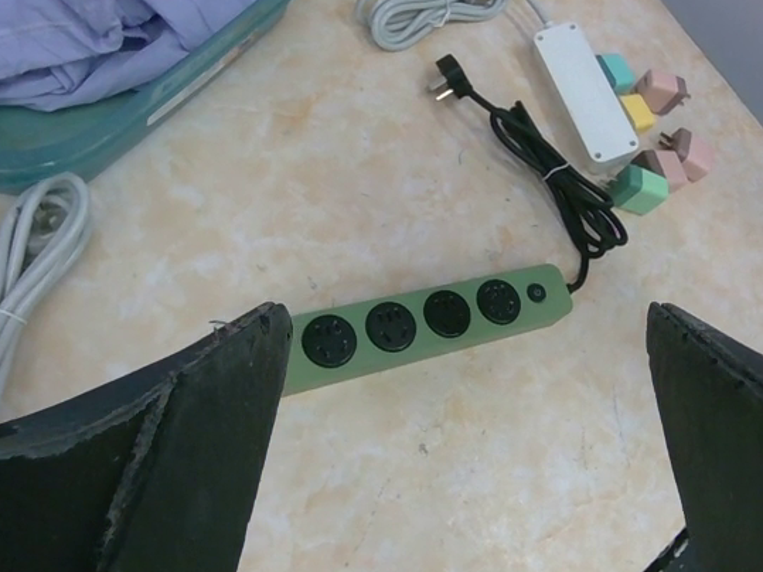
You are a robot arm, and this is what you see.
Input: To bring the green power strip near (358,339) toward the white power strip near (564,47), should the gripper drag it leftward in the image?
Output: no
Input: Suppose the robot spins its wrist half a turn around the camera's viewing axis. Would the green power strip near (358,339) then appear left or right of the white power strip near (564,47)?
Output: right
